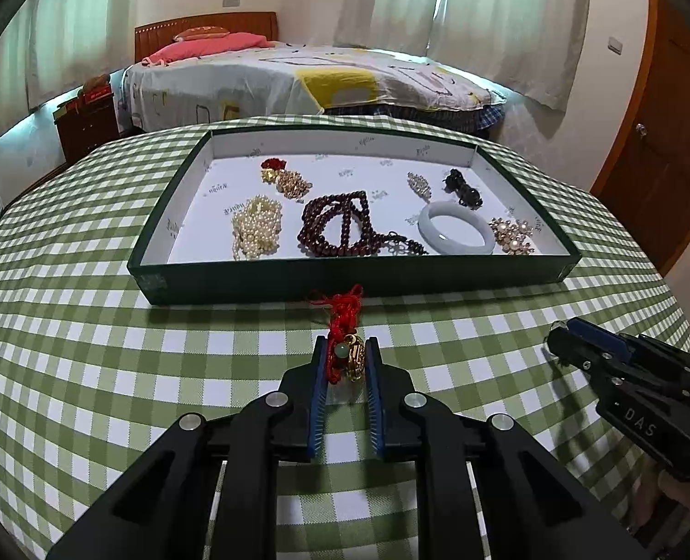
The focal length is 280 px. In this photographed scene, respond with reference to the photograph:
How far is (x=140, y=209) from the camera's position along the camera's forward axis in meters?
0.21

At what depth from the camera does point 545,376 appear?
0.472 ft

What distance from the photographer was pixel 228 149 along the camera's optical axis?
0.896ft

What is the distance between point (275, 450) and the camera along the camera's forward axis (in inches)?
2.53

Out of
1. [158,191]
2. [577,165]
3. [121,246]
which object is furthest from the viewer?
[577,165]

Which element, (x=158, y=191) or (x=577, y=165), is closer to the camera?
(x=158, y=191)

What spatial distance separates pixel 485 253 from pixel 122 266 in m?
0.28

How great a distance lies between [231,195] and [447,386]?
0.22 metres

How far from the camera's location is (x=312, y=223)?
0.667ft

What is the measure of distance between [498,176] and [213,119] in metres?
0.72

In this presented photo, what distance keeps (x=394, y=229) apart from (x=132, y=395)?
214 mm

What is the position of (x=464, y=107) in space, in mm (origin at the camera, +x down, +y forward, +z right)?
(-717, 936, 497)

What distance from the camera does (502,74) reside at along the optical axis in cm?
106.7

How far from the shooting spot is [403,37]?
1.27 meters

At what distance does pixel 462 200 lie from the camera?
0.878ft

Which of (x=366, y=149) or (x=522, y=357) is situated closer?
(x=522, y=357)

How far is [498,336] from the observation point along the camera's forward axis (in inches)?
6.41

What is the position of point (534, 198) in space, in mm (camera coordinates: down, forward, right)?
(-83, 234, 194)

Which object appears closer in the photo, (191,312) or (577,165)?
(191,312)

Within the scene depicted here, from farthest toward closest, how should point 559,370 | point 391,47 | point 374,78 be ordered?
point 391,47
point 374,78
point 559,370

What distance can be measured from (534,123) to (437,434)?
1.81m

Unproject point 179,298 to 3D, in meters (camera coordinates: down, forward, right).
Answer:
(0.011, 0.146, -0.098)

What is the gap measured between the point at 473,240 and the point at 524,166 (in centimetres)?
41.8
